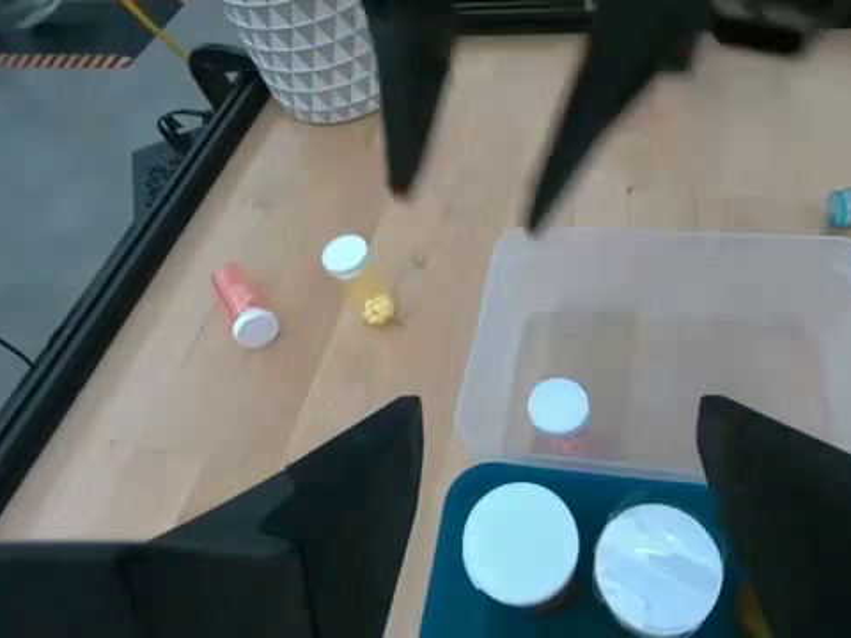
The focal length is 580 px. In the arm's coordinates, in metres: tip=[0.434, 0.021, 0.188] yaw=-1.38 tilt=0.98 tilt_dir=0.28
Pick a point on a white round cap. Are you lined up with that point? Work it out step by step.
White round cap: pixel (520, 530)
Where the gripper would land if lowered straight down: (584, 582)
Offset right in the picture: about -0.023 m
Offset up in the picture: about 0.016 m
Picture right, in the arm's axes = (cos(yaw), sin(yaw)) = (cos(-1.38), sin(-1.38)) = (0.190, -0.982)
Picture up, in the arm's axes = (-sin(yaw), cos(yaw)) = (0.982, 0.190)
Move = offset right * picture right + offset up * picture up = -0.023 * (0.190, -0.982) + 0.016 * (0.982, 0.190) = (0.011, 0.026) m
New position = tip + move = (0.434, 0.021) + (0.011, 0.026) = (0.445, 0.047) m
Length of the move = sqrt(0.011^2 + 0.026^2) = 0.028 m
Lined up (within 0.02 m)? 0.028 >= 0.02, so no
